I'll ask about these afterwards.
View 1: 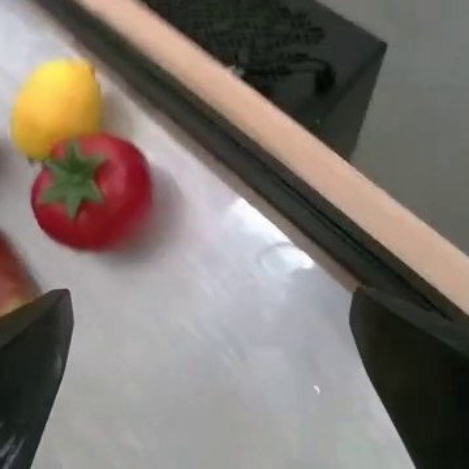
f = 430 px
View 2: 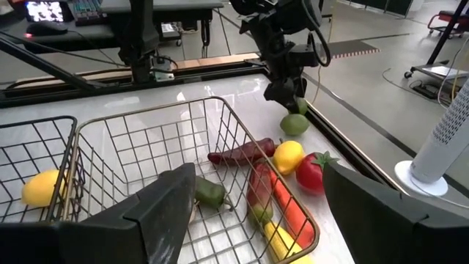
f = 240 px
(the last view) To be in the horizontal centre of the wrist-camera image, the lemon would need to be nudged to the right.
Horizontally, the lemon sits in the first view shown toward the left.
